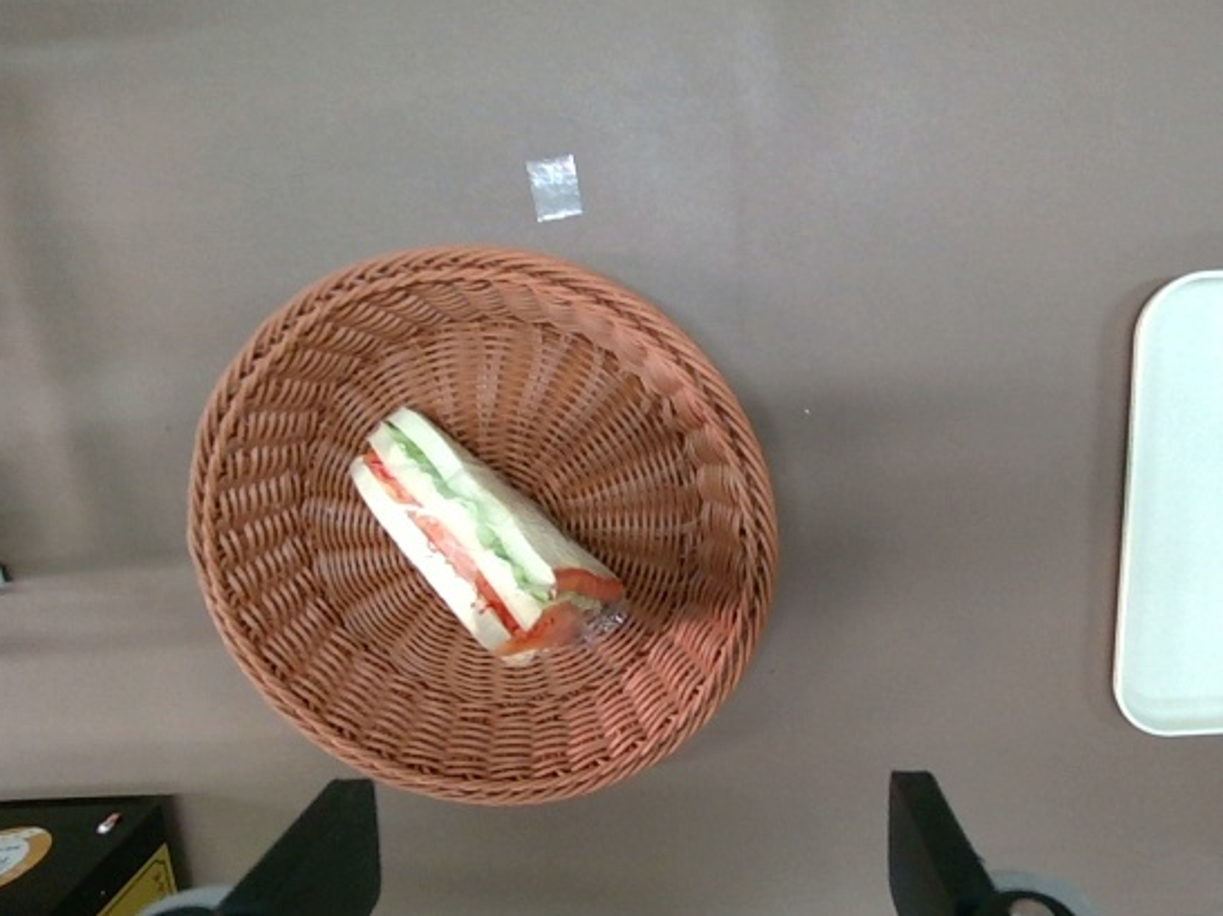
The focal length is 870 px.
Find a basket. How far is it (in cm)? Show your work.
Pixel: (305, 657)
Edge pixels: (189, 526), (776, 526)
Size in the image = 776 − 189 = 587 px
True size ≈ 29.6 cm
Distance from the camera = focal length × true size ÷ size in the image = 870 × 29.6 ÷ 587 = 43.9 cm
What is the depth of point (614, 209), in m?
0.45
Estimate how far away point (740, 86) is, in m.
0.44
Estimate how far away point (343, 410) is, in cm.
46.5
